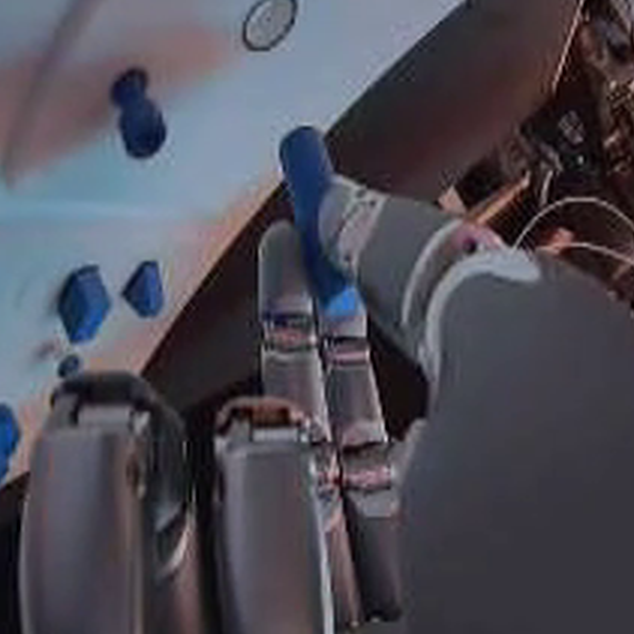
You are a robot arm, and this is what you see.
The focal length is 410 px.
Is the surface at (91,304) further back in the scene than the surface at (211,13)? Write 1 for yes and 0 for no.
1
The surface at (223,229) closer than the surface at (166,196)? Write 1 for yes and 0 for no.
0
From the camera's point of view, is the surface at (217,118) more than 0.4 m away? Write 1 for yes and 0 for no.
0
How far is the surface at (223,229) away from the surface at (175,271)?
0.034 m
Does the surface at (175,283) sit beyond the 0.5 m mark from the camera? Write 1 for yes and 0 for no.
0
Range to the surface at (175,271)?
0.237 m
